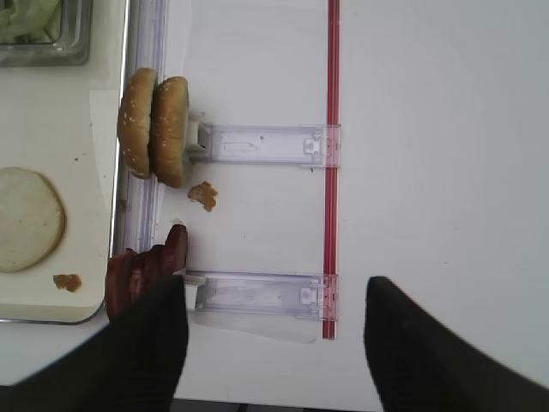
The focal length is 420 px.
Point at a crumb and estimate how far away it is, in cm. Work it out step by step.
Location: (202, 193)
Opposite edges: (194, 187), (215, 202)
Size in the image = sqrt((215 - 194)**2 + (202 - 187)**2) = 26 px
Real size ~ 2.4 cm
Depth = focal length * real size / size in the image = 420 * 2.4 / 26 = 38.8 cm
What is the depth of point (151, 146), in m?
0.31
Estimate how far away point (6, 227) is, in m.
0.37
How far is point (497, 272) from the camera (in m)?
0.35
